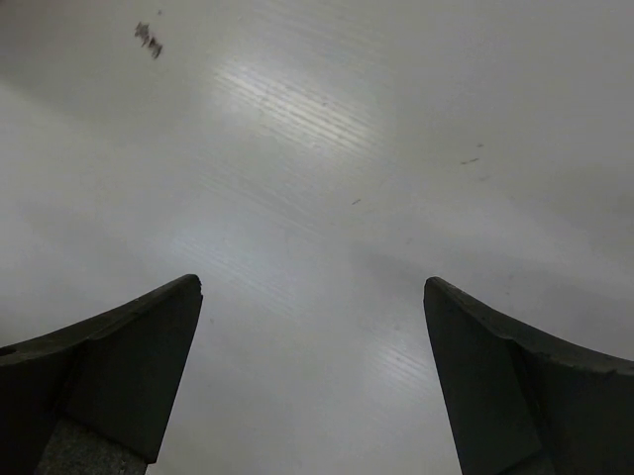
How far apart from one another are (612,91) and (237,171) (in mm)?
250

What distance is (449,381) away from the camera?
119 millimetres

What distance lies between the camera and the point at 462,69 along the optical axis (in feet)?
0.803

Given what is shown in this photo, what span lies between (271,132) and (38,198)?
0.799ft

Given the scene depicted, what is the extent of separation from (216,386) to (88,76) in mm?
285

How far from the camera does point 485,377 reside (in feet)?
0.300

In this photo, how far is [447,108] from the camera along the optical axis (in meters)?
0.251

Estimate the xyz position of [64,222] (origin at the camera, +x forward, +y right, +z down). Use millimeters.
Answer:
(355, -241, -12)

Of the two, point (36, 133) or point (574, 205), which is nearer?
point (574, 205)

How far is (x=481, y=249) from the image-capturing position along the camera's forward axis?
0.854 ft

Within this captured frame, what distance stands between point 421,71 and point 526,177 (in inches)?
3.77

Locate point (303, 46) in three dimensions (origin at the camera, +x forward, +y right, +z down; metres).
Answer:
(0.269, -0.015, -0.131)

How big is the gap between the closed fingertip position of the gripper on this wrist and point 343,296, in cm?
14.8

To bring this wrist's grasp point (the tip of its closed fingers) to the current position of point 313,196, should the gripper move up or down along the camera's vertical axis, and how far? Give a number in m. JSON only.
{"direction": "up", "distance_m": 0.047}

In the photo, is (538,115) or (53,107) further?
(53,107)

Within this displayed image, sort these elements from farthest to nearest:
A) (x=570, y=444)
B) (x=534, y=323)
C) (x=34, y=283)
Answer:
(x=34, y=283) > (x=534, y=323) > (x=570, y=444)

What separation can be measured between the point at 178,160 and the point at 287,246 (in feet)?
0.371

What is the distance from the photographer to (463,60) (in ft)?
0.800

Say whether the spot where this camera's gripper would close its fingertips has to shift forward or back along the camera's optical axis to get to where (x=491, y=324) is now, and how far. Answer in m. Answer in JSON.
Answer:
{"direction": "back", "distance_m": 0.054}

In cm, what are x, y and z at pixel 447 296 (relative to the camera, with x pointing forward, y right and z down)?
(12.1, 3.8, 1.9)

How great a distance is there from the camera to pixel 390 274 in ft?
0.920

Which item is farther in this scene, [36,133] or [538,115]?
[36,133]

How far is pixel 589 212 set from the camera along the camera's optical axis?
23.9 centimetres

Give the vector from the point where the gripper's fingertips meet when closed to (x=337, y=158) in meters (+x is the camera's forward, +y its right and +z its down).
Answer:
(0.127, 0.014, -0.073)

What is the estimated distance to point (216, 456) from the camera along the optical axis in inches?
13.94

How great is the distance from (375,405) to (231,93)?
26.3 centimetres

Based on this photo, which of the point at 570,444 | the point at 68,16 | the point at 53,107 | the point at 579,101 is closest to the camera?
the point at 570,444
